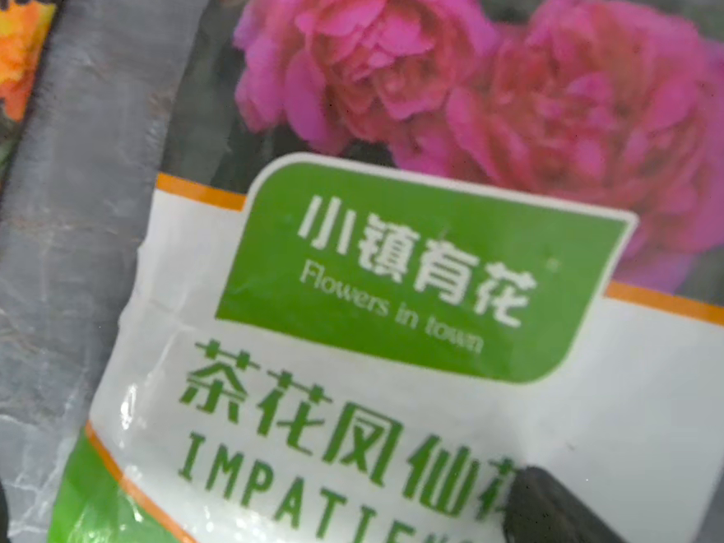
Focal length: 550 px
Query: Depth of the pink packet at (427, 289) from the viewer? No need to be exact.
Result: 4 inches
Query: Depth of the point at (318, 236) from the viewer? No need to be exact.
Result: 4 inches
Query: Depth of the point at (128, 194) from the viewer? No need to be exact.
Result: 4 inches
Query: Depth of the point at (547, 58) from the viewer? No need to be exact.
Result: 4 inches
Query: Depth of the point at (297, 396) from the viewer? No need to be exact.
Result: 4 inches
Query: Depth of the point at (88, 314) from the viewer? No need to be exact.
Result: 4 inches
